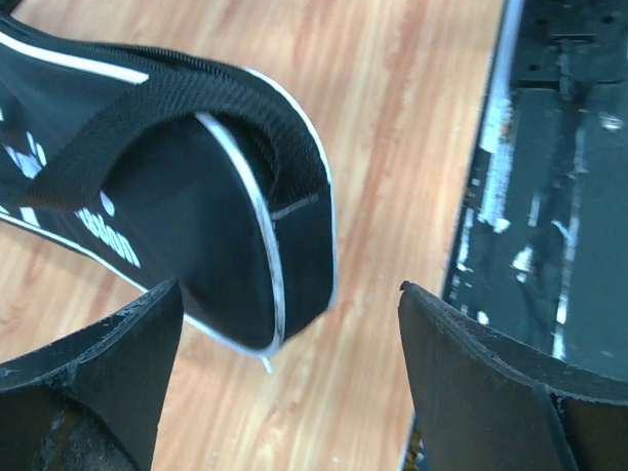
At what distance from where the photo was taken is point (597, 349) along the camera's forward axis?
0.25 metres

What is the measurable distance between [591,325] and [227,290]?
214mm

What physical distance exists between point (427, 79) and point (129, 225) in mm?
263

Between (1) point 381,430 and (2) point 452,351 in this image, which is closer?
(2) point 452,351

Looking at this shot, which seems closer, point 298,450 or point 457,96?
point 298,450

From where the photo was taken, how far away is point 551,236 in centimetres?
27.9

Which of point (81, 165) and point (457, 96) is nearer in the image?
point (81, 165)

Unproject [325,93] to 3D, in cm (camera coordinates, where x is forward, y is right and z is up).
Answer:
(37.2, 0.9, 11.8)

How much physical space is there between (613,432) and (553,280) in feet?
0.80

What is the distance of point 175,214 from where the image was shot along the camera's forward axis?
0.15m

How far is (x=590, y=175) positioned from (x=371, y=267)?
148 millimetres

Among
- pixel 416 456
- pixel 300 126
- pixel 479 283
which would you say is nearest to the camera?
pixel 300 126

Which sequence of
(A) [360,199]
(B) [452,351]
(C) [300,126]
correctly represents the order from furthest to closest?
(A) [360,199] > (C) [300,126] > (B) [452,351]

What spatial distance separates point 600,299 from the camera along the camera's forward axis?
257mm

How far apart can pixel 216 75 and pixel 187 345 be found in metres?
0.26

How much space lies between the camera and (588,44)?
31.3 centimetres

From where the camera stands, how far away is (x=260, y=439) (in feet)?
0.94

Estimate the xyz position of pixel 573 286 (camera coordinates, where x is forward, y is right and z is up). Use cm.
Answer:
(26.4, 15.1, -3.0)

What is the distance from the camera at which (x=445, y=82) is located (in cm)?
34.2

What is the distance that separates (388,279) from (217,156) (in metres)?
0.20

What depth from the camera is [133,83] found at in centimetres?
12.3

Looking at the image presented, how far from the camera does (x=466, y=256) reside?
0.29m

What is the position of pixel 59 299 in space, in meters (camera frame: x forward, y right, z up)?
(0.382, -0.227, -0.056)
